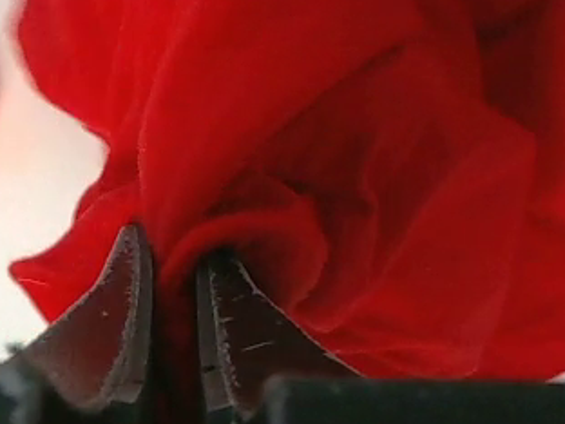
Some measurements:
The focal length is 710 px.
Along the camera's viewing axis, point (455, 142) is seventeen centimetres out.
Point (22, 167) sits thirty-three centimetres from the camera.
The camera's distance to point (344, 0) comes out to fifteen centimetres.
The photo places point (243, 390) at a depth of seven centimetres.
Comparing point (37, 178) with point (517, 31), the nearer to the camera is point (517, 31).
The 3D distance between point (243, 390) and point (22, 167) comes to twenty-nine centimetres.
The camera sees point (462, 272) at a depth of eighteen centimetres.
